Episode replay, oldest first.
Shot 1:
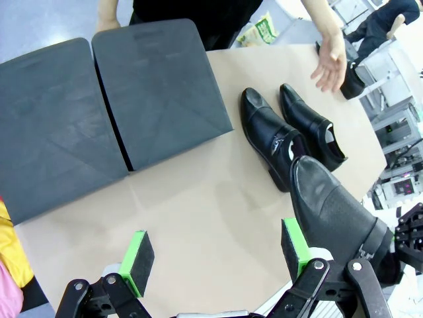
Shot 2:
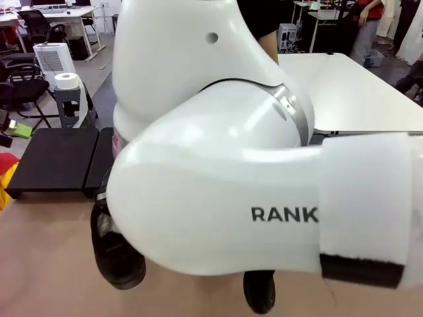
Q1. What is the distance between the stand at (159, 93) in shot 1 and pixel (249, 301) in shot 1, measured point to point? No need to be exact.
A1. 45cm

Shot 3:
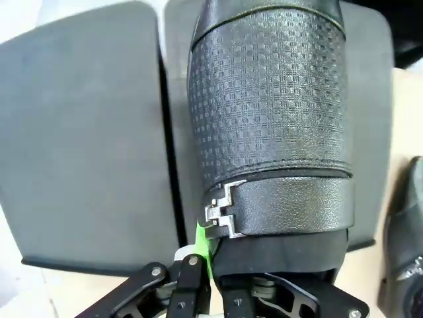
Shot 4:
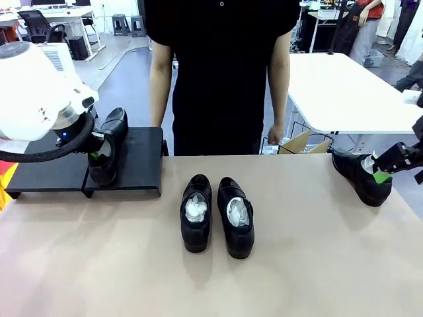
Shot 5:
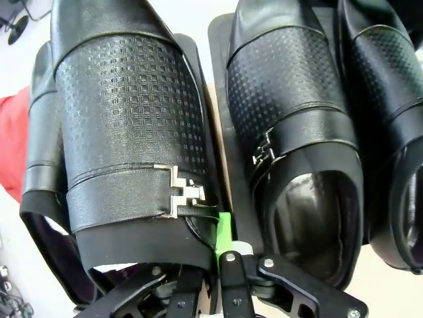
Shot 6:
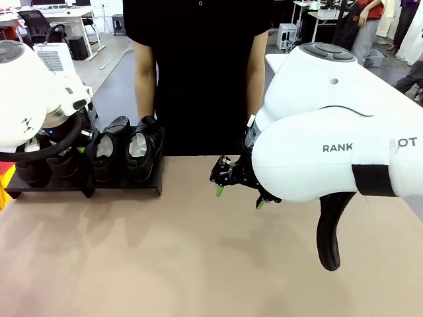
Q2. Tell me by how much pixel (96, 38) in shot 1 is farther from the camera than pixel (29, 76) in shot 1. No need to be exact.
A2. 6cm

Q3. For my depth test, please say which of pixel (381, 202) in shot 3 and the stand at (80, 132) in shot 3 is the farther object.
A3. pixel (381, 202) in shot 3

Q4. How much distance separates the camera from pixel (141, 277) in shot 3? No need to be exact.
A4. 9cm

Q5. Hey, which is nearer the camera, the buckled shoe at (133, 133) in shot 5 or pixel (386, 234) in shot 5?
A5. the buckled shoe at (133, 133) in shot 5

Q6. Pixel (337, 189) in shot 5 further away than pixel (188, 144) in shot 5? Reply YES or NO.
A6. YES

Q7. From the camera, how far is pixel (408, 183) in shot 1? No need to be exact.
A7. 205cm

